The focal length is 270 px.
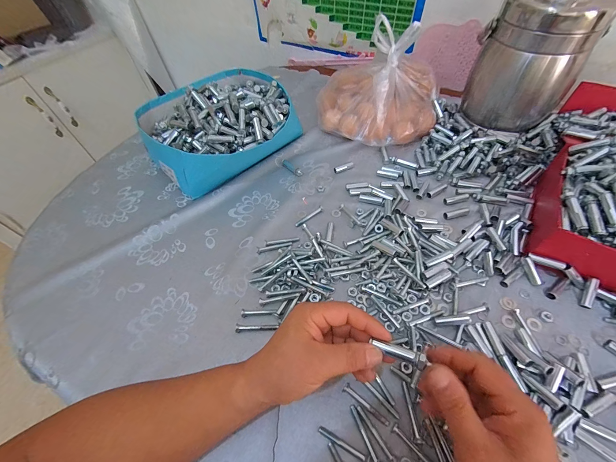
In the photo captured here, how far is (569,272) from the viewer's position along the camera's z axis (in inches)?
13.93

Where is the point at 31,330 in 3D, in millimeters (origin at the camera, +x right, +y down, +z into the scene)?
(-377, 136, 365)

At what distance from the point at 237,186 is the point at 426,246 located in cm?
34.5

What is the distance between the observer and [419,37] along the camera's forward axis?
0.624 m

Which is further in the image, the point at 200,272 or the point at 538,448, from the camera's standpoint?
the point at 200,272

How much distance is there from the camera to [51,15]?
95.3cm

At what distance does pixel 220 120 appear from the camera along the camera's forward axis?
458 mm

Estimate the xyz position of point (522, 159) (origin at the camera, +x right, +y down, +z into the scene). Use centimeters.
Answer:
(37.1, -12.3, 46.3)

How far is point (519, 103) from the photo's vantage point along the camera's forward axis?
0.484 meters

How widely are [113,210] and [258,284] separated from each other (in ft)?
1.053

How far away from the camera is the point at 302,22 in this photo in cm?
72.9

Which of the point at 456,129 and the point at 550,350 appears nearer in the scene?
the point at 550,350

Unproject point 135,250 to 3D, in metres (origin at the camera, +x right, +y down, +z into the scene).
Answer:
(-0.279, 0.031, 0.433)

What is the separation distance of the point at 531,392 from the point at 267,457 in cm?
28.7

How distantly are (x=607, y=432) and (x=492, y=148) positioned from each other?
0.413m

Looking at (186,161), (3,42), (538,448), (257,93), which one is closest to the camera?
(538,448)

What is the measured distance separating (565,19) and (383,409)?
0.595 m

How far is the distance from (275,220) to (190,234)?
144mm

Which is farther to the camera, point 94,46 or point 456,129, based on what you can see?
point 94,46

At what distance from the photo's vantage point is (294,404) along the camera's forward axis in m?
0.298

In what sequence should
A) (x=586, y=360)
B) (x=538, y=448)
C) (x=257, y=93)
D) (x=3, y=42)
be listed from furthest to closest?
1. (x=3, y=42)
2. (x=257, y=93)
3. (x=586, y=360)
4. (x=538, y=448)

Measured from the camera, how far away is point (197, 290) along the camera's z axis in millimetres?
388

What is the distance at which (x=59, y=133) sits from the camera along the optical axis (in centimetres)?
97.7
